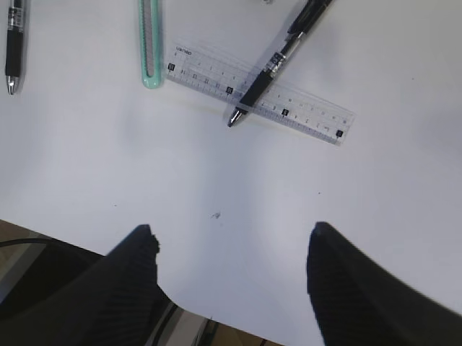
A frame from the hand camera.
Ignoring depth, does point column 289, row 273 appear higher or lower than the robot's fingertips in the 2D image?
lower

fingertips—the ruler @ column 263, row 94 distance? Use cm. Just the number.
19.5

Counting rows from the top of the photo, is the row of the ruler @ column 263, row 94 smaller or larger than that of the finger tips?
smaller

